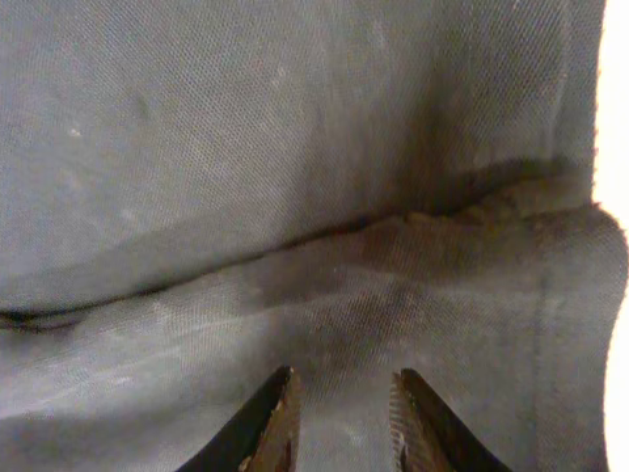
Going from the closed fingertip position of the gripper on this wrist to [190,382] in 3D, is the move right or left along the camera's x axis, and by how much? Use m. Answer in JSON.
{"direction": "left", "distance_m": 0.048}

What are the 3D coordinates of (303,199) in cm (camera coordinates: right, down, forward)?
(-0.3, -1.1, 12.5)

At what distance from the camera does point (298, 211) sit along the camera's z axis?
127 mm

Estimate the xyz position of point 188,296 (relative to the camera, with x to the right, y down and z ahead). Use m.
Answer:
(-0.039, 0.019, 0.137)

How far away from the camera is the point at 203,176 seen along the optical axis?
12.6cm

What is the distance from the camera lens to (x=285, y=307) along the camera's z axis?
13.4 cm

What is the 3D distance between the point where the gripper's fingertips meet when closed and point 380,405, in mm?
51

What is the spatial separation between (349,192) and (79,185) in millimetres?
82

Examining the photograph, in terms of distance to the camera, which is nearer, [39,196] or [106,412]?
[39,196]

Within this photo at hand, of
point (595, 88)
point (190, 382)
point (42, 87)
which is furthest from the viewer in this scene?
point (190, 382)

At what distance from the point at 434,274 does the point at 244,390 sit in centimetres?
7.6

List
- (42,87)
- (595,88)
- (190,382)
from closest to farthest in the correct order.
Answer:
(595,88), (42,87), (190,382)

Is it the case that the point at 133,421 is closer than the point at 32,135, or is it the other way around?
the point at 32,135

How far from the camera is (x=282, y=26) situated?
0.357ft

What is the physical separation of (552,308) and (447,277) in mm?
33

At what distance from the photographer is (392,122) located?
116 mm

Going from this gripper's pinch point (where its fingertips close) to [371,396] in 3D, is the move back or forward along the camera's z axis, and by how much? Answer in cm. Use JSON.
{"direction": "forward", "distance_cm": 4.3}

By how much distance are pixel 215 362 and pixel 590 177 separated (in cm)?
12.6

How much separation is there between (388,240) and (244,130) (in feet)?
0.17

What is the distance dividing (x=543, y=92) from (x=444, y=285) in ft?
0.19

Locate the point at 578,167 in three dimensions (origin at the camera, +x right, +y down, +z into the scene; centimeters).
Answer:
(7.1, -1.8, 10.9)

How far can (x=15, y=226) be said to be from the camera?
5.55 inches

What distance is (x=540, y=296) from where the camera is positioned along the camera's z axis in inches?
4.74

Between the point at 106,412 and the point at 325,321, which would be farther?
the point at 106,412

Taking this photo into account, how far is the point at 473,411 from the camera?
136 mm

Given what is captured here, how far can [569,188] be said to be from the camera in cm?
11.1

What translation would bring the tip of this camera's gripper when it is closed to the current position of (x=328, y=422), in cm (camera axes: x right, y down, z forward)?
(-0.2, 2.8, 4.7)
